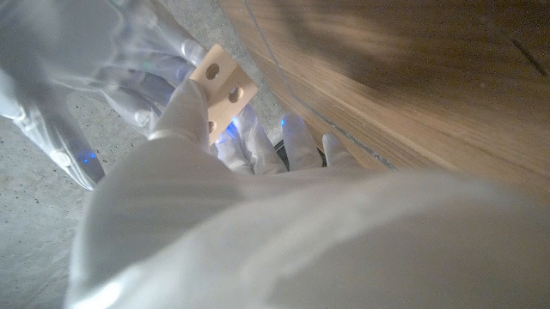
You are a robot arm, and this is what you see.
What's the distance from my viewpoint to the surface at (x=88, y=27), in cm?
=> The camera is 13.6 cm from the surface at (x=88, y=27).
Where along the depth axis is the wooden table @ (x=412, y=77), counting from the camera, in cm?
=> Depth: 14.9 cm.
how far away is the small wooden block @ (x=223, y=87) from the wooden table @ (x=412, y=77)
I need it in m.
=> Best guess: 0.143 m.
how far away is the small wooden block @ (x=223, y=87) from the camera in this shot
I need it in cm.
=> 11.7 cm from the camera.
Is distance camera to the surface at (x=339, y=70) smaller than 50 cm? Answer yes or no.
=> yes
